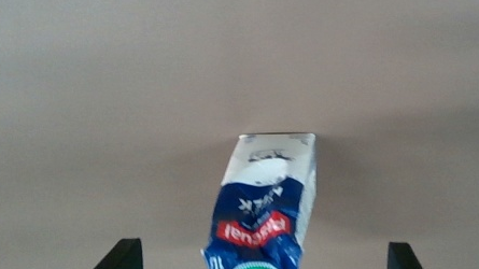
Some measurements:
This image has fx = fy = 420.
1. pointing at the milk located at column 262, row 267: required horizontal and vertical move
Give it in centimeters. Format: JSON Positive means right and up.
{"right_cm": -0.8, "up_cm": -4.5}
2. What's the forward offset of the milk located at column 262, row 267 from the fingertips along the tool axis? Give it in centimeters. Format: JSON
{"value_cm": 7.2}
